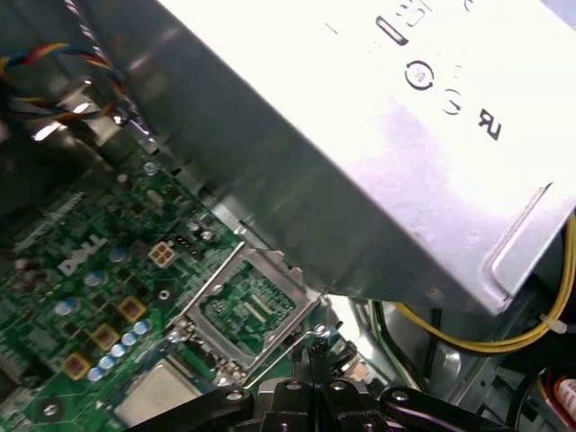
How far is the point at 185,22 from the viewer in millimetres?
66

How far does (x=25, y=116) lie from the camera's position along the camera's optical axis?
138mm

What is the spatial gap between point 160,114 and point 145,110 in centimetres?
2.3

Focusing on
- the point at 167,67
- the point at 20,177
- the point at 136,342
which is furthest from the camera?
the point at 136,342

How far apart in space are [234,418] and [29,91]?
0.144 meters

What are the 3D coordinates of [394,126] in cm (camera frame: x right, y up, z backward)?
(2.1, 1.8, -6.8)

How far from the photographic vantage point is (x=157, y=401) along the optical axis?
176 millimetres

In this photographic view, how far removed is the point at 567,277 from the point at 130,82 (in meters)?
0.194

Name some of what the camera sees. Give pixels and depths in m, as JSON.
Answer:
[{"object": "grey metal power-supply box", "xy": [386, 136], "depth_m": 0.067}]

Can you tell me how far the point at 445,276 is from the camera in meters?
0.067

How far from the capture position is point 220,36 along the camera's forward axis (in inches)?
2.63

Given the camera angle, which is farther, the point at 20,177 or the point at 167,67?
the point at 20,177

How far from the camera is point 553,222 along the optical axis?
6.9 centimetres

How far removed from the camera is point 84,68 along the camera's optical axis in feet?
0.510

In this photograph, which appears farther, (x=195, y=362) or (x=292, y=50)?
(x=195, y=362)

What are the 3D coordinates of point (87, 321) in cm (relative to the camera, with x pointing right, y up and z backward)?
(-10.3, -5.2, -18.3)

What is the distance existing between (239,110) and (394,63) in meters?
0.034

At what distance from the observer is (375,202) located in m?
0.066
